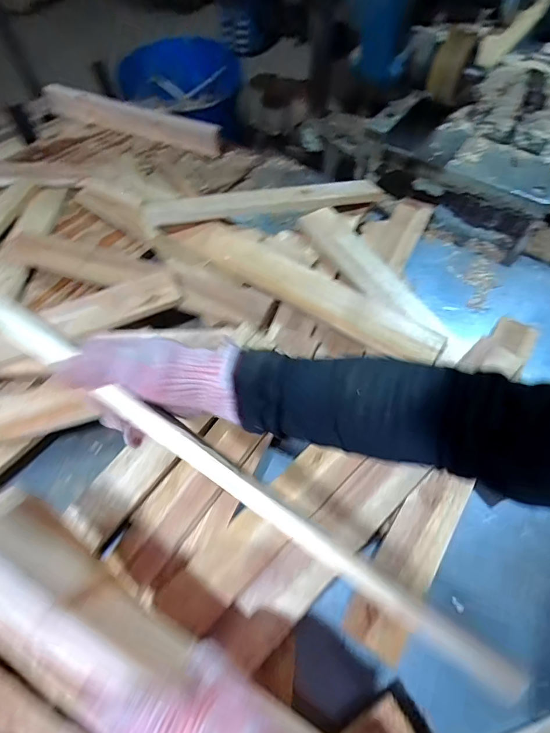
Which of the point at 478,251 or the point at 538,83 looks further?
the point at 538,83

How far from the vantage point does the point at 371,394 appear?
11.91 inches

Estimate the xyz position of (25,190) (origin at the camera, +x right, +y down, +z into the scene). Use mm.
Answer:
(-493, -349, 816)

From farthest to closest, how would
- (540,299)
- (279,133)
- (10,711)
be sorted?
(279,133) → (540,299) → (10,711)

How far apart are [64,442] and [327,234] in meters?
0.507

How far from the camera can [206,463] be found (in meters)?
0.308

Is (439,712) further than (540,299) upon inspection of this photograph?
No

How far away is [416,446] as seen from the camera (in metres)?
0.305

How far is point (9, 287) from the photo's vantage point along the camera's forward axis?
695 mm

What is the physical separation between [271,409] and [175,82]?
2.294 meters

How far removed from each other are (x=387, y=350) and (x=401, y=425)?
26.4 centimetres

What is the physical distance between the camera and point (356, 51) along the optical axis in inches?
31.72

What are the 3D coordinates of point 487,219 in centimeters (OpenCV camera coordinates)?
(38.0, -26.2, 73.9)

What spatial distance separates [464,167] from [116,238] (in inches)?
25.14

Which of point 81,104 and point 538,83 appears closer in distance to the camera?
point 538,83

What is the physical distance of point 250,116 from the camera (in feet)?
4.267

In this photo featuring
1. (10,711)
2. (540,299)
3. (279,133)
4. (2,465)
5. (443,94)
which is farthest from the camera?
(279,133)

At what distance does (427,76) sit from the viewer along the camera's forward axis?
2.599ft

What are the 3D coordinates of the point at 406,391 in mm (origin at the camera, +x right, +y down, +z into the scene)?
(94, 18, 298)

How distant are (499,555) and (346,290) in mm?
379

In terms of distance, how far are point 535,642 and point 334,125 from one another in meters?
0.952

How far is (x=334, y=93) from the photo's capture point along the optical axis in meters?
0.960

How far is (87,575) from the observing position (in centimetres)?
35.6
